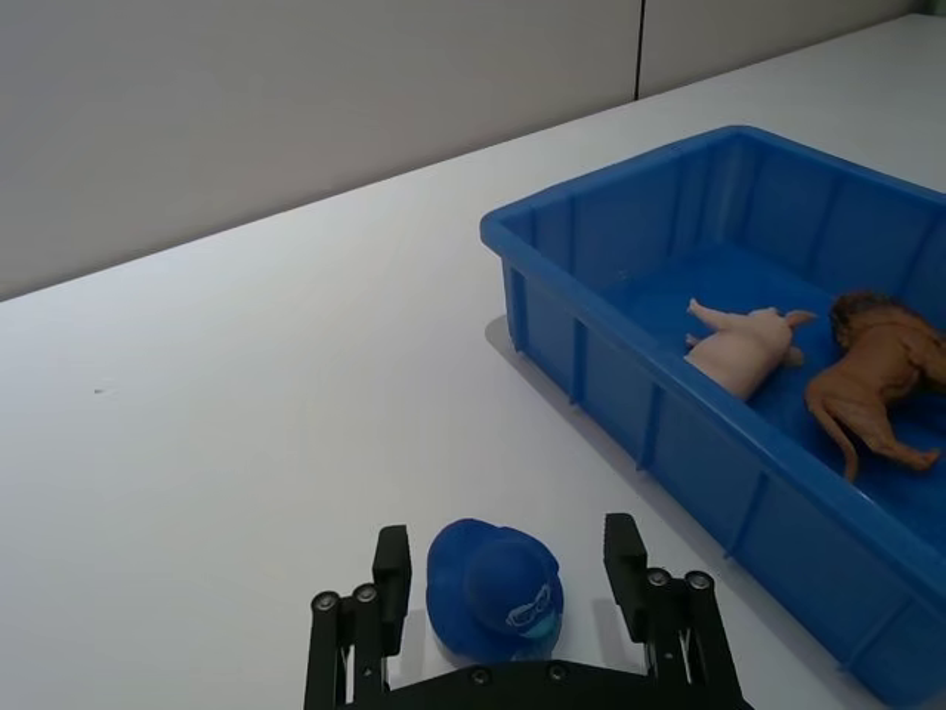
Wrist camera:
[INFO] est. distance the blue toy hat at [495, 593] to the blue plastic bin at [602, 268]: 19 centimeters.
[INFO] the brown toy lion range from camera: 23 centimeters.
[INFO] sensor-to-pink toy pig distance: 24 centimeters.
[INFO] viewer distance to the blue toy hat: 17 centimeters.
